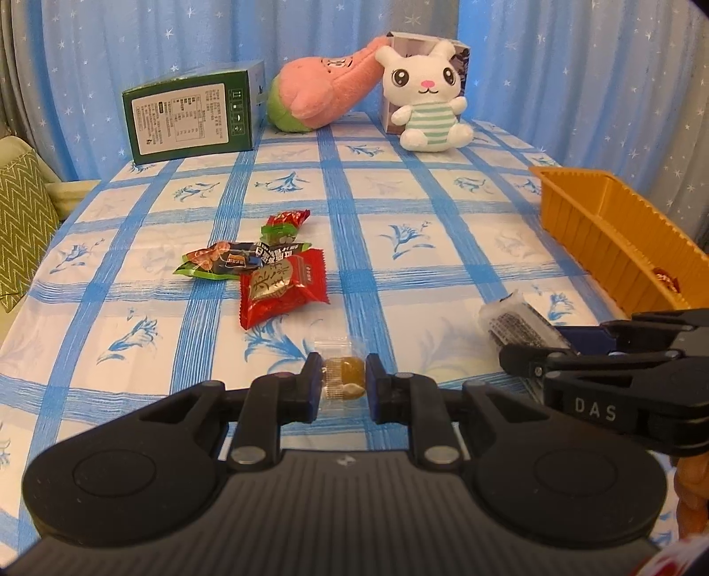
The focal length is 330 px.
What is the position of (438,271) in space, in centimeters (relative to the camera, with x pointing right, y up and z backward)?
(8.0, 0.8, -28.2)

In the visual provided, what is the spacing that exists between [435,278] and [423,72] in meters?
0.33

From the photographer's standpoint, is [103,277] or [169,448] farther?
[103,277]

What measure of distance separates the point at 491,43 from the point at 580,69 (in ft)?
0.80

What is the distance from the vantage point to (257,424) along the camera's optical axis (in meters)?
0.07

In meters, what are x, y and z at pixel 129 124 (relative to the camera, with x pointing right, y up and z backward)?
(-0.332, 0.240, -0.388)

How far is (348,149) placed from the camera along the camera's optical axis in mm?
470

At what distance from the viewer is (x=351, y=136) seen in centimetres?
52.2

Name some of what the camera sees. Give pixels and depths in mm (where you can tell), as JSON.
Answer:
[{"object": "small clear-wrapped brown candy", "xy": [344, 375]}, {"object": "pink plush", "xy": [328, 87], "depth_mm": 464}, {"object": "white bunny plush", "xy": [428, 95], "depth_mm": 423}, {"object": "big red packet", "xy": [284, 286], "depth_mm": 215}, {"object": "dark green-ended packet", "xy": [231, 262], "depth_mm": 250}, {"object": "red-green candy", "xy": [284, 224], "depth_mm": 274}]

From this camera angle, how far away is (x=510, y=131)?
71.5 centimetres

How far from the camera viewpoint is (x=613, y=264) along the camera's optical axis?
0.24m

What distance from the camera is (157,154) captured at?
432 millimetres

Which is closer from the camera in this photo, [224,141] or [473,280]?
[473,280]

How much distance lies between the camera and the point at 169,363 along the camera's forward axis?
0.656ft

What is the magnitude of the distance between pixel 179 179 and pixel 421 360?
376mm

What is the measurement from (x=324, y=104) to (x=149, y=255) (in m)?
0.35

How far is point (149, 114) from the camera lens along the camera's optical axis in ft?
1.27

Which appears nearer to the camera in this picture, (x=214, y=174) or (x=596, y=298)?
(x=596, y=298)
